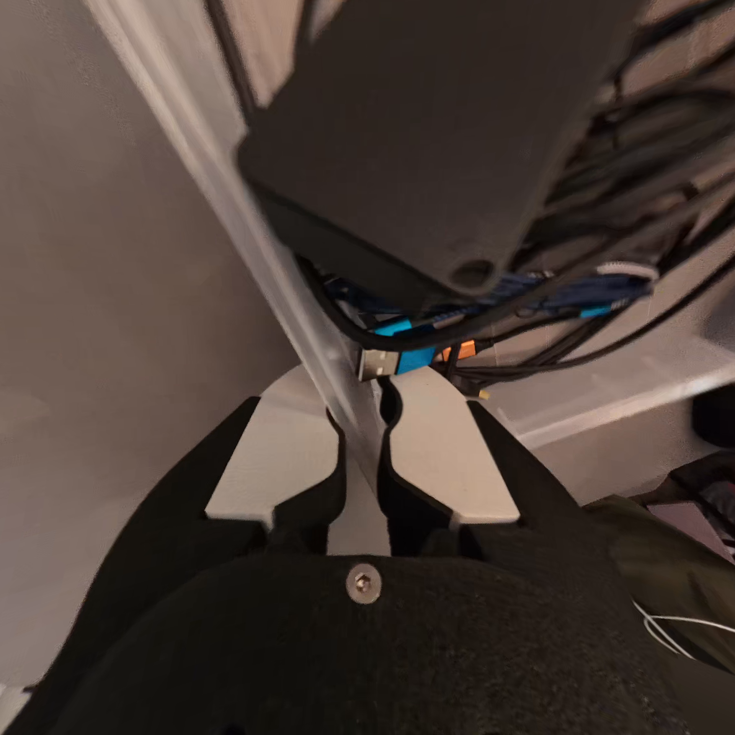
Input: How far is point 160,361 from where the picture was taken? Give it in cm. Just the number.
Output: 17.8
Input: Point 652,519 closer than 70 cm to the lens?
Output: Yes.
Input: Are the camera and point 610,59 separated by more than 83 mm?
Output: No.
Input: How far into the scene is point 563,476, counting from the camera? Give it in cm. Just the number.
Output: 29.3
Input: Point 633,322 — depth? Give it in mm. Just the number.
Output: 204
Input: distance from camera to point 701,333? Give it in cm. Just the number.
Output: 21.3
